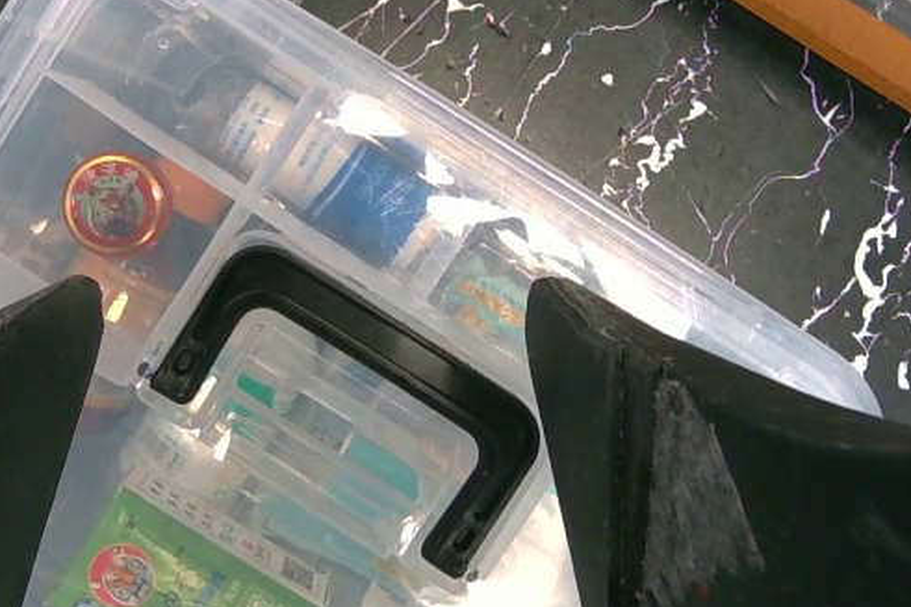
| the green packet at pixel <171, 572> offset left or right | 3 cm left |
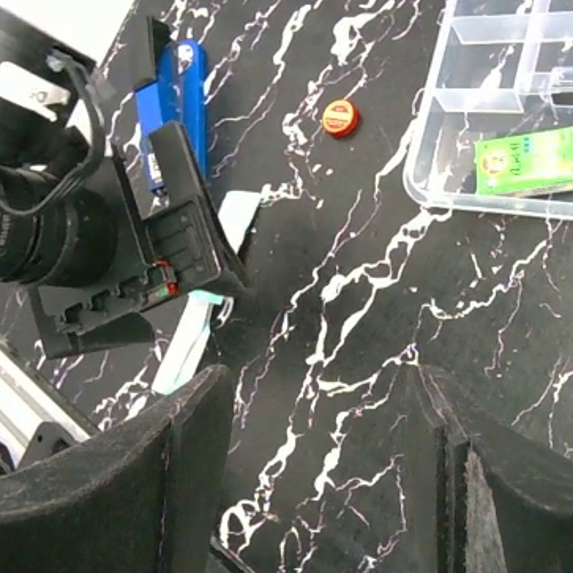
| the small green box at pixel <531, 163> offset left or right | 11 cm right |
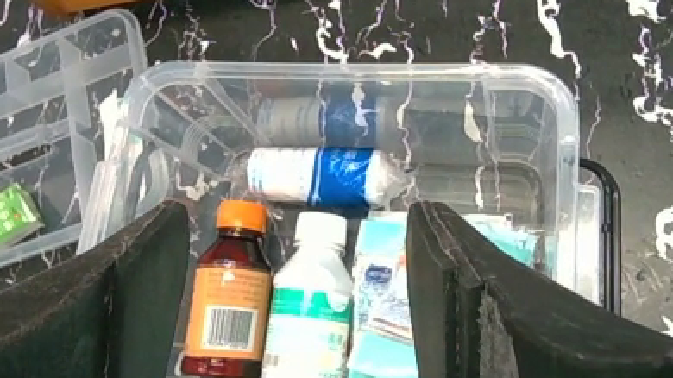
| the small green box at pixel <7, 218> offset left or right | 20 cm left |
